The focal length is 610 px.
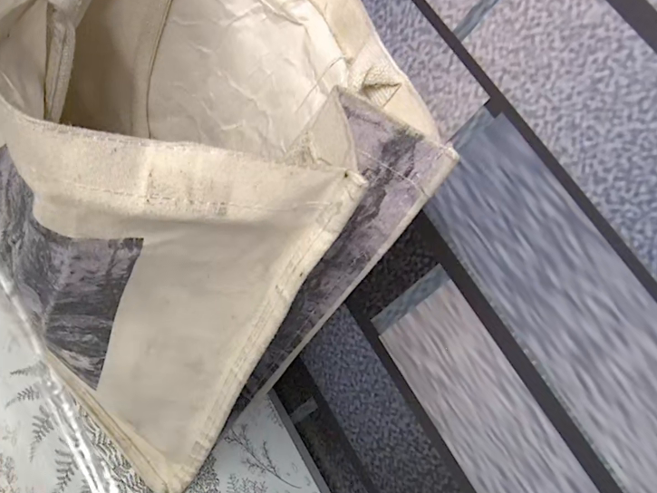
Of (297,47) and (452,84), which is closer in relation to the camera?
(297,47)

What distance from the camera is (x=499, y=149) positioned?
19.73 inches

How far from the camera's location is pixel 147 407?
1.343ft

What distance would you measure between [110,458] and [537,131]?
379 mm

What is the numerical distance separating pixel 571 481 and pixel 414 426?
0.388 ft

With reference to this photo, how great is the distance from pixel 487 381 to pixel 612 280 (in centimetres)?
10.8

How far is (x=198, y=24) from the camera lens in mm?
479

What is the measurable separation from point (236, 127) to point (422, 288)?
7.68 inches

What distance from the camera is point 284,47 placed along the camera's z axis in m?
0.48

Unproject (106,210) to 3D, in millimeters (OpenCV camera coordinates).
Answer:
(-100, -16, 263)

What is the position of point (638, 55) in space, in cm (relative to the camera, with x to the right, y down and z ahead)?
(17.9, -10.4, 45.4)

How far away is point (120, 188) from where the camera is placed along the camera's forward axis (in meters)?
0.26

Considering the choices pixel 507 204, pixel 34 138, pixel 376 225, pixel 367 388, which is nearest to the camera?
pixel 34 138

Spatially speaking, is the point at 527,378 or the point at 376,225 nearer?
the point at 376,225

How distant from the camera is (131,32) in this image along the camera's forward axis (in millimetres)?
473

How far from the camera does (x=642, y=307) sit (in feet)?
1.50

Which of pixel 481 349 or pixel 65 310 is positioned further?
pixel 481 349

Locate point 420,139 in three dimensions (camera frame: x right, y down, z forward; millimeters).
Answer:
(44, -52, 363)

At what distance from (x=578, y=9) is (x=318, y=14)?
16.3 cm

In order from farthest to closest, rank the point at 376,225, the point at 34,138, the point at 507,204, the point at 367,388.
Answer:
the point at 367,388, the point at 507,204, the point at 376,225, the point at 34,138

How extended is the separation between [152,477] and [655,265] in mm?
367

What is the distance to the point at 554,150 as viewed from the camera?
482 millimetres

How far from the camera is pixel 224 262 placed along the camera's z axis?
31.8cm
